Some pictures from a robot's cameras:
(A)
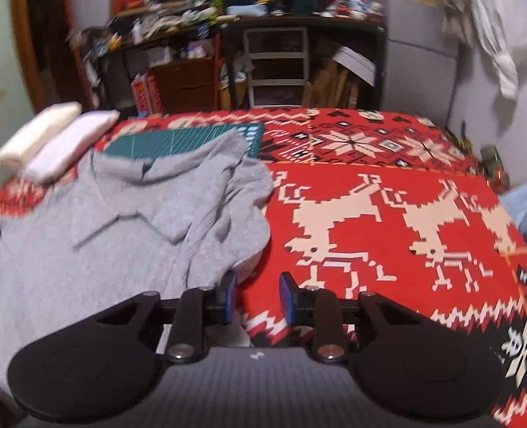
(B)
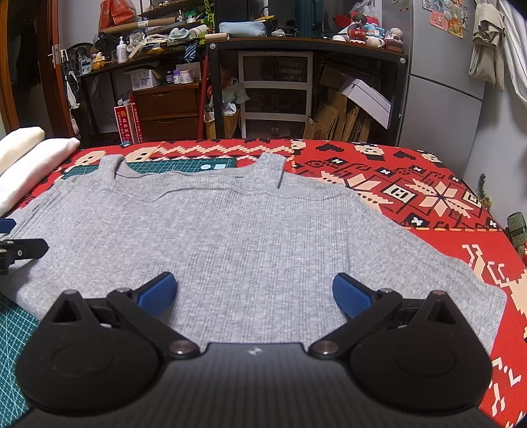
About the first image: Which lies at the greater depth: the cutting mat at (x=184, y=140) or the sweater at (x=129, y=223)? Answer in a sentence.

I think the cutting mat.

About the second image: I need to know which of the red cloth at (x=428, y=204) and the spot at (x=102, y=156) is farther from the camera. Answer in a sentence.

I'd go with the spot at (x=102, y=156).

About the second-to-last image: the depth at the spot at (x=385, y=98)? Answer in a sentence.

Its depth is about 131.8 cm.

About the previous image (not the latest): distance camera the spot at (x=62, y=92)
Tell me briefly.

About 160.8 cm.

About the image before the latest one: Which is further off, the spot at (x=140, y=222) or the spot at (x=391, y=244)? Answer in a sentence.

The spot at (x=140, y=222) is more distant.

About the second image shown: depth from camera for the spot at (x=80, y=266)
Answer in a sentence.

It's 16.2 cm away.

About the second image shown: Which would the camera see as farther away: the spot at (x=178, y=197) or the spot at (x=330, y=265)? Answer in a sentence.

The spot at (x=178, y=197) is the more distant one.

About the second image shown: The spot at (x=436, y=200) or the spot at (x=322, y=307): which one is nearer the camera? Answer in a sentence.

The spot at (x=322, y=307) is in front.

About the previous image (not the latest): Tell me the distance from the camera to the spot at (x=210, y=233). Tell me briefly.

Estimated at 20.8 cm.

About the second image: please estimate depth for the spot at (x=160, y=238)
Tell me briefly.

Somewhere near 18.7 cm.

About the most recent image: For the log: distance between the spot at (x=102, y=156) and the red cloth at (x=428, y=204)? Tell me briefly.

51.8 cm

